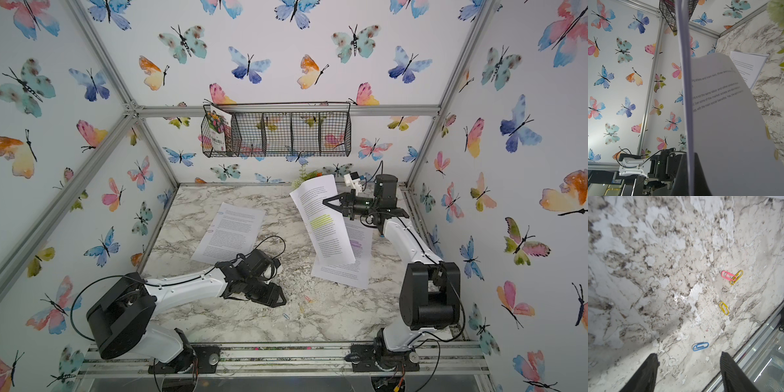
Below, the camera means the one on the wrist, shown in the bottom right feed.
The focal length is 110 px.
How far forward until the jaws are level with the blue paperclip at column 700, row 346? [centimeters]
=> About 4.2 cm
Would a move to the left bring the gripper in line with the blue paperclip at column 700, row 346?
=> No
